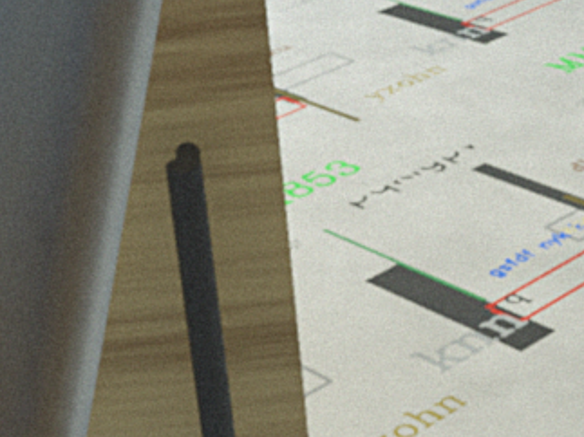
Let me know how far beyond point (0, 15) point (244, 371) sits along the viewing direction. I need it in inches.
Approximately 12.8 inches.
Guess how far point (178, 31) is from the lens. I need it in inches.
Approximately 19.8 inches.
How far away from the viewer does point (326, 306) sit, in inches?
Approximately 34.7 inches.
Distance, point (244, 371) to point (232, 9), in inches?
Approximately 5.0 inches.
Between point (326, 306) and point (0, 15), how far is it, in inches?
Approximately 25.9 inches.
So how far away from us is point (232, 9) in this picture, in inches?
Approximately 19.7 inches.
